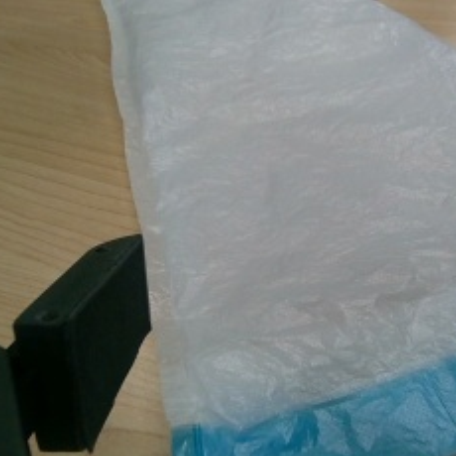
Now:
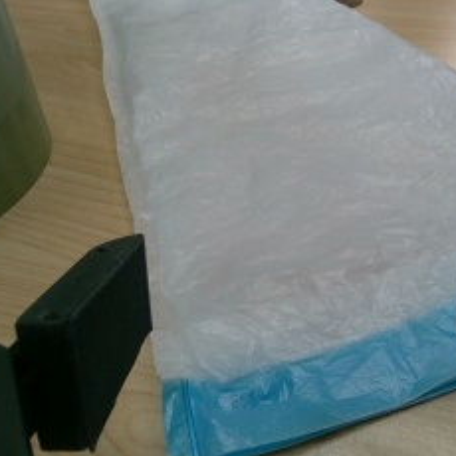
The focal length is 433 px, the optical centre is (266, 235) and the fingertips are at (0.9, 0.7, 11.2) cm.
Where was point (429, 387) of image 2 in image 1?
out of view
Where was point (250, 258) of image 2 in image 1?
[269, 280]
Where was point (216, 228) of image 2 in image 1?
[231, 245]
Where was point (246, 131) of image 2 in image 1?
[264, 135]
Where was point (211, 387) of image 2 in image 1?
[226, 435]
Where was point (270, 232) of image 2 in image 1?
[291, 251]
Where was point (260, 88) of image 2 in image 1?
[279, 86]
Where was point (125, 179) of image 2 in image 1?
[134, 186]
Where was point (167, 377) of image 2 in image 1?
[177, 423]
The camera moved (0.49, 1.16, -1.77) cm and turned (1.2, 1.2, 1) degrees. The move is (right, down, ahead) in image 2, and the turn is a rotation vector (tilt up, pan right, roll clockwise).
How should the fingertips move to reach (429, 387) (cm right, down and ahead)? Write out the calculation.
In image 1: out of view, so can't triangulate
Depth ≈ 14.7 cm
Right of the camera = (x - centre x) · depth / focal length = (429 - 266) · 14.7 / 433 = 5.5 cm
Down from the camera = (y - centre y) · depth / focal length = (387 - 235) · 14.7 / 433 = 5.2 cm
From the fingertips = (right, down, depth) - fingertips = (5.5, 5.2, 14.7) - (0.9, 0.7, 11.2) = (4.6, 4.5, 3.5) cm
Between the fingers? no
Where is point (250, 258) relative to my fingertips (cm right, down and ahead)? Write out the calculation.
In image 1: (269, 280)
Lens distortion: small
With the camera's turn undone = (269, 280) rotated by (-1.2, -1.2, -1) degrees = (261, 289)
Disparity in y = 289 - 258 = 31 px
Pixels from centre = 289 - 235 = 54 px
Depth = (focal length · move down - pixels from centre · move ahead) / disparity = (433 · 1.16 - 54 · (-1.77)) / 31 = (502.28 - (-95.58)) / 31 = 597.86 / 31 = 19.3 cm
Right of the camera = (x - centre x) · depth / focal length = (250 - 266) · 19.3 / 433 = -0.7 cm
Down from the camera = (y - centre y) · depth / focal length = (258 - 235) · 19.3 / 433 = 1.0 cm
From the fingertips = (right, down, depth) - fingertips = (-0.7, 1.0, 19.3) - (0.9, 0.7, 11.2) = (-1.6, 0.3, 8.1) cm
Between the fingers? no
